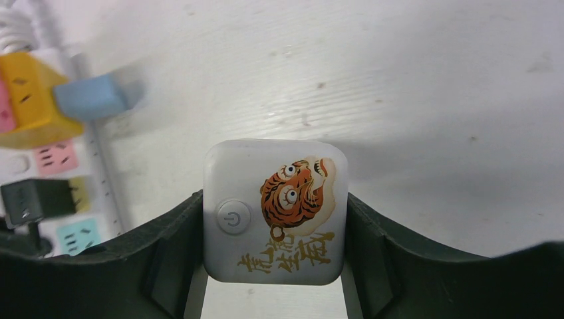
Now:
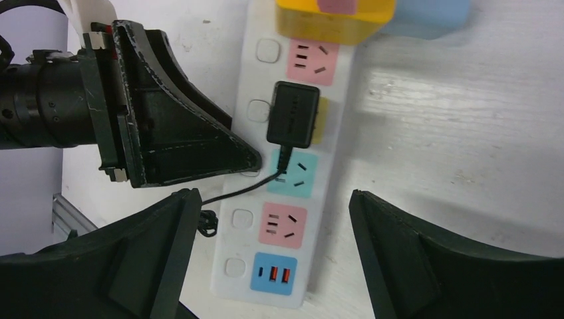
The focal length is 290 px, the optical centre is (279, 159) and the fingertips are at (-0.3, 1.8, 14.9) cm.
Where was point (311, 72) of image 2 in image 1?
[59, 164]
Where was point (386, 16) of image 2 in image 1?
[45, 120]
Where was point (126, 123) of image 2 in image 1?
out of view
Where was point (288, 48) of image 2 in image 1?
[33, 156]
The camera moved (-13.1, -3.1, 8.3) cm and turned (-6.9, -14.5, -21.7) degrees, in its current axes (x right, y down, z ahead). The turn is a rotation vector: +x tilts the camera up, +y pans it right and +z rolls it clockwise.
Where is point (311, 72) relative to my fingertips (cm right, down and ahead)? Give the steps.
Same point in image 1: (59, 164)
Lens distortion: small
With the camera's turn undone = (59, 164) rotated by (6.9, 14.5, 21.7) degrees = (171, 72)
Disparity in x = 171 − 311 = -140 px
Pixels from centre = 171 − 279 = -108 px
Depth = (focal length × move right − pixels from centre × move ahead) / disparity = (290 × (-13.1) − (-108) × 8.3) / (-140) = (-3799 − (-896.4)) / (-140) = -2902.6 / (-140) = 20.7 cm
Right of the camera = (x − centre x) × depth / focal length = (311 − 279) × 20.7 / 290 = 2.3 cm
Down from the camera = (y − centre y) × depth / focal length = (72 − 159) × 20.7 / 290 = -6.2 cm
Offset = (right, down, depth) − fingertips = (2.3, -6.2, 20.7) − (-0.3, 1.8, 14.9) = (2.6, -8.0, 5.8) cm
Between the fingers? no
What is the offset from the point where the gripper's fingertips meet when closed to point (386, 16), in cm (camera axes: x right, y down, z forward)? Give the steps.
Same point in image 1: (45, 120)
Lens distortion: small
With the camera's turn undone = (45, 120) rotated by (6.9, 14.5, 21.7) degrees = (172, 29)
Disparity in x = 172 − 386 = -214 px
Pixels from centre = 172 − 279 = -107 px
Depth = (focal length × move right − pixels from centre × move ahead) / disparity = (290 × (-13.1) − (-107) × 8.3) / (-214) = (-3799 − (-888.1)) / (-214) = -2910.9 / (-214) = 13.6 cm
Right of the camera = (x − centre x) × depth / focal length = (386 − 279) × 13.6 / 290 = 5.0 cm
Down from the camera = (y − centre y) × depth / focal length = (16 − 159) × 13.6 / 290 = -6.7 cm
Offset = (right, down, depth) − fingertips = (5.0, -6.7, 13.6) − (-0.3, 1.8, 14.9) = (5.3, -8.5, -1.3) cm
Between the fingers? no
